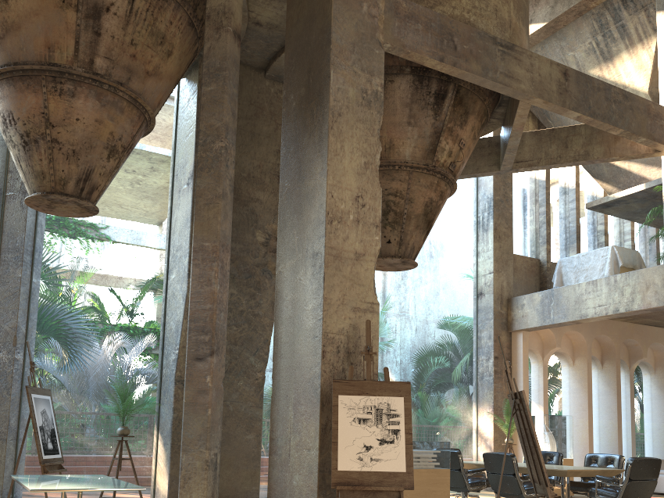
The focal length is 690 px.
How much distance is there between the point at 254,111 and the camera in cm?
1056

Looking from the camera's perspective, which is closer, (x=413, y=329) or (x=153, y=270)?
(x=153, y=270)

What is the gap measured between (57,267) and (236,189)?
3237 centimetres

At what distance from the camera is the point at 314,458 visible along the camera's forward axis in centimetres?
604

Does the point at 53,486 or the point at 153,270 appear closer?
the point at 53,486

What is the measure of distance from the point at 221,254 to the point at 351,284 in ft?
5.68

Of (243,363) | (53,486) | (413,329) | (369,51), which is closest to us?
(53,486)

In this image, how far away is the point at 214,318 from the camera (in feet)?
24.0

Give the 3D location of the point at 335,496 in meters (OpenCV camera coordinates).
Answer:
(0.03, 2.22, 5.98)

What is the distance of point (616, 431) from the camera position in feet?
49.3

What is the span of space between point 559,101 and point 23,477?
831cm

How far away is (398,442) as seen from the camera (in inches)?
224

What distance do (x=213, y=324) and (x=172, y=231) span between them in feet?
11.6

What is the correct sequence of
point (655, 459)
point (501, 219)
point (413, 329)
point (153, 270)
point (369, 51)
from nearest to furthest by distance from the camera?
point (369, 51) < point (655, 459) < point (501, 219) < point (153, 270) < point (413, 329)

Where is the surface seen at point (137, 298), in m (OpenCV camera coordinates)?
(-13.43, 3.41, 47.55)

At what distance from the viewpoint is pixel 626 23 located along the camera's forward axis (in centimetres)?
1362

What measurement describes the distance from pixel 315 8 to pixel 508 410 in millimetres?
8952

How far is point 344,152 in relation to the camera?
269 inches

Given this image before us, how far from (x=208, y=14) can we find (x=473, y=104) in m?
4.03

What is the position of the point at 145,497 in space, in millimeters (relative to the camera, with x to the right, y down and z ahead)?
(-9697, 12828, 34395)

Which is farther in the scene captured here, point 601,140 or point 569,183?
point 569,183

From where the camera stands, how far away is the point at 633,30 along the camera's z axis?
13.6 meters

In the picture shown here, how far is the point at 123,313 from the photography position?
44.3m
